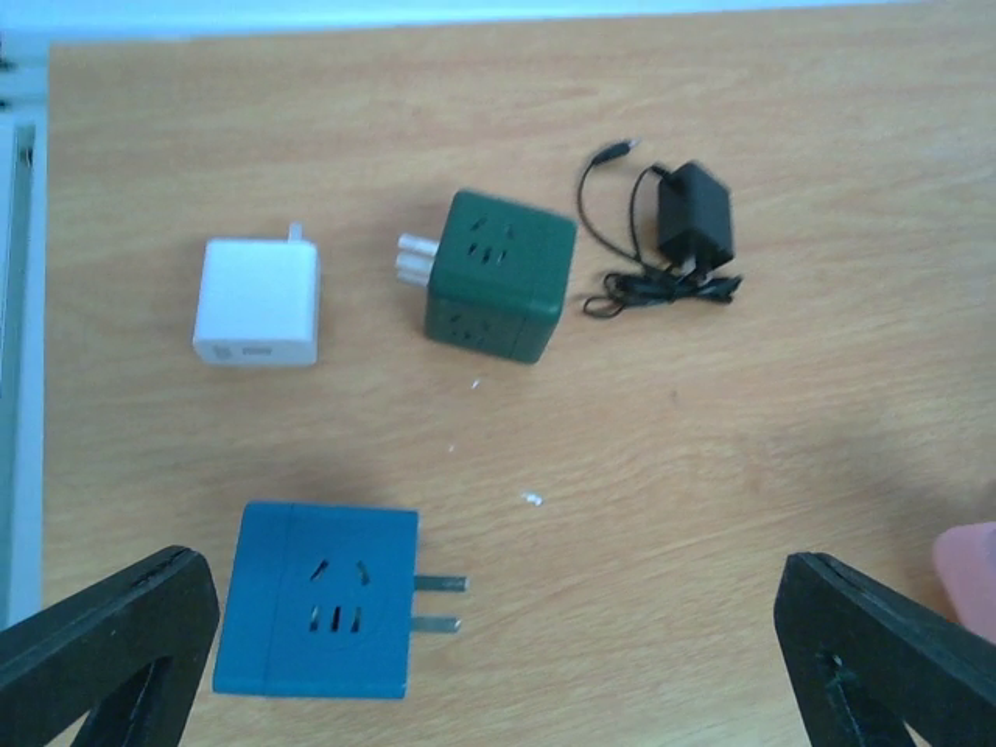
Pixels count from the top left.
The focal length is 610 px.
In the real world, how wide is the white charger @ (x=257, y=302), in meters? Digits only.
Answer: 0.050
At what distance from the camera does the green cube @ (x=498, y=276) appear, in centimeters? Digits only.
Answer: 25.3
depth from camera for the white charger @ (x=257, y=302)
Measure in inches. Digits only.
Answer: 10.4
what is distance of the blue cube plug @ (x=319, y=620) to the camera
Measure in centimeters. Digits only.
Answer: 19.1
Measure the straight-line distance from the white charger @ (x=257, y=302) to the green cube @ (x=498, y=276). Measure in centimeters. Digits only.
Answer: 10.6
